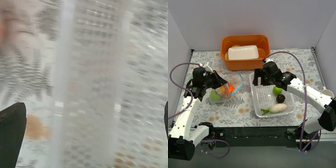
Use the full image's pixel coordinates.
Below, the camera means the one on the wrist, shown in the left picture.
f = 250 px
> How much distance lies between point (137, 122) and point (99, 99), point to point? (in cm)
6.6 centimeters
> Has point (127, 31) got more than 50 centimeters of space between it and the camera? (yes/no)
No
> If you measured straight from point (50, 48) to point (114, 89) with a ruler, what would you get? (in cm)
11.1 centimeters
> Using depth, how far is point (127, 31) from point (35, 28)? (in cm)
13.5 centimeters
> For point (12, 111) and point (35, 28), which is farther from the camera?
Point (35, 28)
